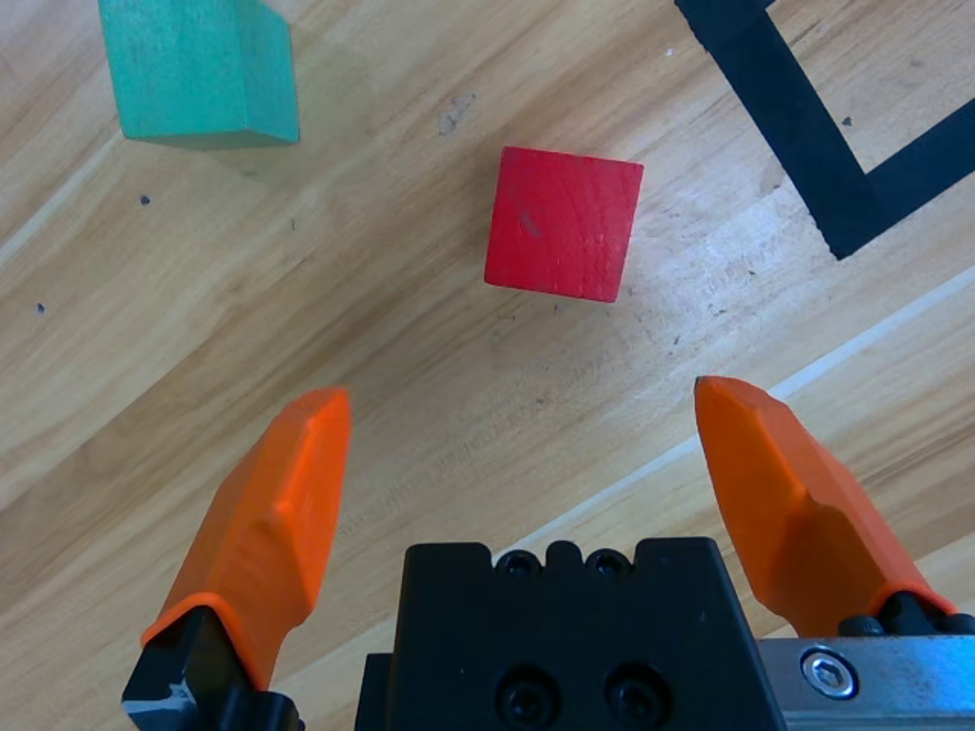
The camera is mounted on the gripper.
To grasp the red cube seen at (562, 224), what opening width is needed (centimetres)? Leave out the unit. 4.0
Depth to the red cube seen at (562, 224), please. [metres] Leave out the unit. 0.171
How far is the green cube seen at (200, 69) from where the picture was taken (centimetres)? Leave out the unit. 17.1
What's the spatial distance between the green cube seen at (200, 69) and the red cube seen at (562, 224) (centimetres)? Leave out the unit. 11.3
